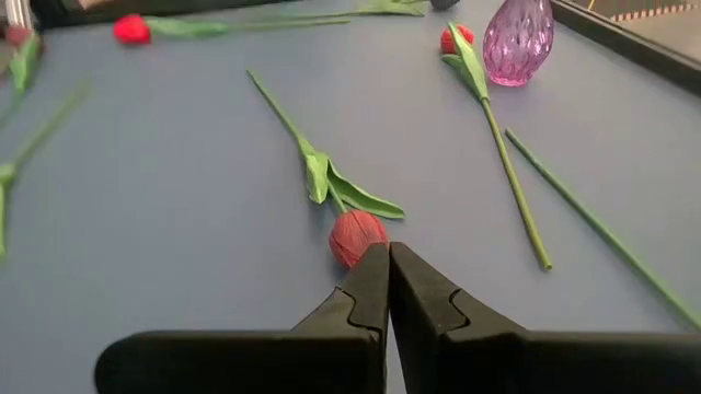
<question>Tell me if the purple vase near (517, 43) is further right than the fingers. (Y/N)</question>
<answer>Y</answer>
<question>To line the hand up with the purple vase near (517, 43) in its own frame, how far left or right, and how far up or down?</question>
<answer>right by 136 mm, up by 76 mm</answer>
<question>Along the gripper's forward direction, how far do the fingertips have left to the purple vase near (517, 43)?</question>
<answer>253 mm</answer>
